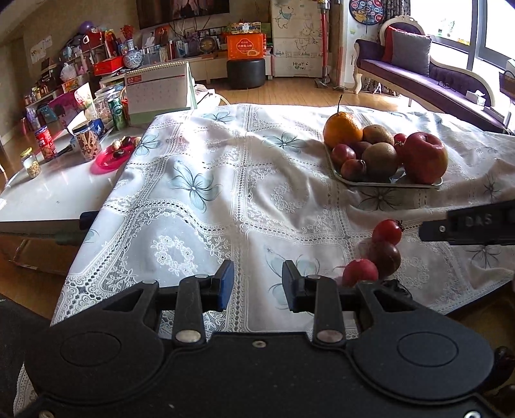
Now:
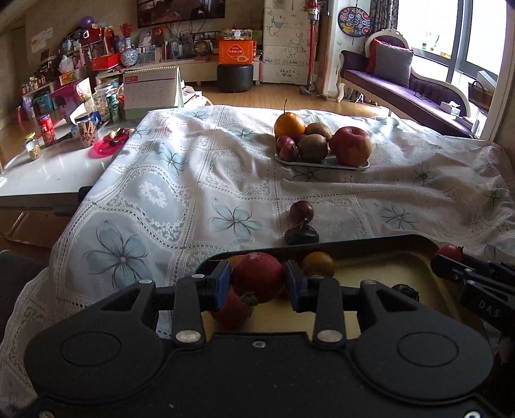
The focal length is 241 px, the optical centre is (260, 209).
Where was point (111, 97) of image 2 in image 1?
[113, 102]
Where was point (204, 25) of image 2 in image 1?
[209, 21]
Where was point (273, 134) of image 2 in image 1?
[321, 140]
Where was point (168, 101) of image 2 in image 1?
[178, 102]
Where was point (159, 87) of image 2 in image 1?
[166, 86]
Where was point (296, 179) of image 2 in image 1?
[365, 205]
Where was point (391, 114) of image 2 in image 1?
[413, 105]
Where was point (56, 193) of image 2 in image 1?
[56, 220]
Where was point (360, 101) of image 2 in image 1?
[378, 92]
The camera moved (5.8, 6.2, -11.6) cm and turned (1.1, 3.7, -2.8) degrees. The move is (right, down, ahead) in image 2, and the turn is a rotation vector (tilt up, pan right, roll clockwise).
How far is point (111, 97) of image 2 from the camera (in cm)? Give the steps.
In image 1: (113, 102)
Lens distortion: too large to triangulate
Estimated depth: about 86.3 cm
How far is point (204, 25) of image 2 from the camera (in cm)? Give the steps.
In image 1: (209, 21)
Lens distortion: too large to triangulate
Estimated depth: about 246.0 cm
